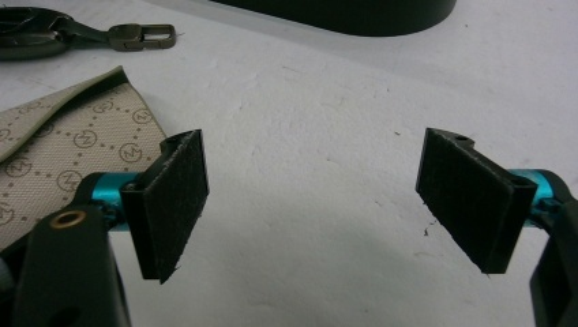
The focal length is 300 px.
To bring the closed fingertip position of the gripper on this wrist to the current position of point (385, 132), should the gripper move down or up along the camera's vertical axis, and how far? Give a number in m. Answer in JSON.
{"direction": "up", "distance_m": 0.022}

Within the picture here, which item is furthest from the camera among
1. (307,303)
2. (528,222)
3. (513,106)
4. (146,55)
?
(146,55)

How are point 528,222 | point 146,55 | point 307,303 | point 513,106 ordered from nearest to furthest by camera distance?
point 528,222
point 307,303
point 513,106
point 146,55

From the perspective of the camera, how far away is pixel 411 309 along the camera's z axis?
0.105 metres

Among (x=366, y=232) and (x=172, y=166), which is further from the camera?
(x=366, y=232)

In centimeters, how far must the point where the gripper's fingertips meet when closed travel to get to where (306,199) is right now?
2.2

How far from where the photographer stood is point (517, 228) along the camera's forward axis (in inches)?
2.67

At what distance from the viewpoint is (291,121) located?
160 millimetres

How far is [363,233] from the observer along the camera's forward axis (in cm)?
12.2

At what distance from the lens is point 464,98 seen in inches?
6.70

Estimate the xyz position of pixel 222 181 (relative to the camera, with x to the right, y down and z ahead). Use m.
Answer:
(-0.030, 0.009, 0.137)

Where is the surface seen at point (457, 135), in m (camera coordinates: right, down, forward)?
(0.050, -0.008, 0.088)

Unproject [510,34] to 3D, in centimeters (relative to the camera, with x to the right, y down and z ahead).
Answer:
(15.8, -9.1, 20.9)

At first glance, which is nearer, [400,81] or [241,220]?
[241,220]

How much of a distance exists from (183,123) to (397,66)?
135mm

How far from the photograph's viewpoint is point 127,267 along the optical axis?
11.3cm

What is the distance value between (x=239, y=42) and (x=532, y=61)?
7.60 inches

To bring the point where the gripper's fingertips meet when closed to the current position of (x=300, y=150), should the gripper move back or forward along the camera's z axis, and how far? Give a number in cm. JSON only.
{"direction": "forward", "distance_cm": 3.6}

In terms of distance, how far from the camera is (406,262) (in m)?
0.115

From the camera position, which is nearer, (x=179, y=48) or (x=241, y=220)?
(x=241, y=220)

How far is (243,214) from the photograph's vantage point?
128mm

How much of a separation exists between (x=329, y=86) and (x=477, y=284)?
0.122 meters

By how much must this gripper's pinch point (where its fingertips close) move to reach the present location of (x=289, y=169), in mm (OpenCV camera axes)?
(-8, -3, 29)

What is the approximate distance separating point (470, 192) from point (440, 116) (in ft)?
0.323

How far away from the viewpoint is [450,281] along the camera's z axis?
0.365ft

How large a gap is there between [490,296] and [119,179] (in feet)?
0.425

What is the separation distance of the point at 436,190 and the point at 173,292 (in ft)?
0.322
